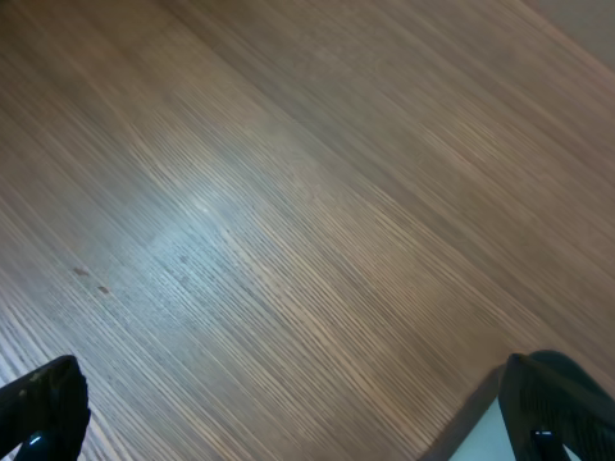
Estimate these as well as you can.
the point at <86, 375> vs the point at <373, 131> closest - The point at <86, 375>.
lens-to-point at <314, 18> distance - 37.3 cm.
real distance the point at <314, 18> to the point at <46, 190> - 26.5 cm.
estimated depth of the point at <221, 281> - 28.0 cm.
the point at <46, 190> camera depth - 28.5 cm.
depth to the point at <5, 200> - 27.9 cm.
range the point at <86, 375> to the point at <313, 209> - 18.4 cm.
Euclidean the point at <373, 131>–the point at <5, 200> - 27.5 cm.
